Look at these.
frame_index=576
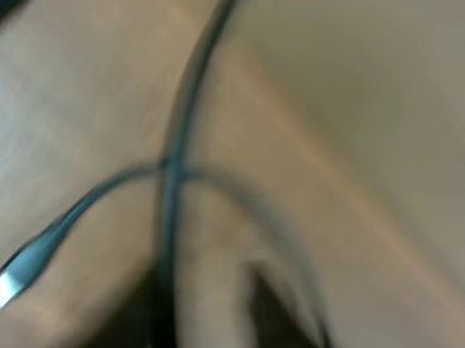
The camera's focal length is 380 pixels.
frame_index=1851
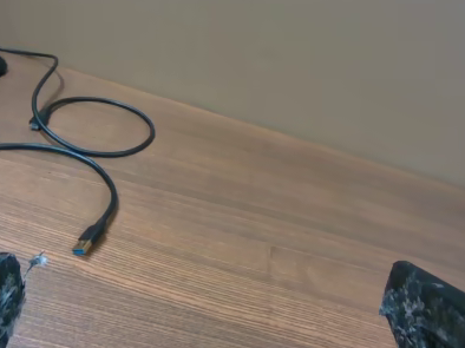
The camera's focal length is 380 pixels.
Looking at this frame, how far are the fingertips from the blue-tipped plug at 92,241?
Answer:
25.1cm
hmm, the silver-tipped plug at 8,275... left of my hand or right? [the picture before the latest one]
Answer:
left
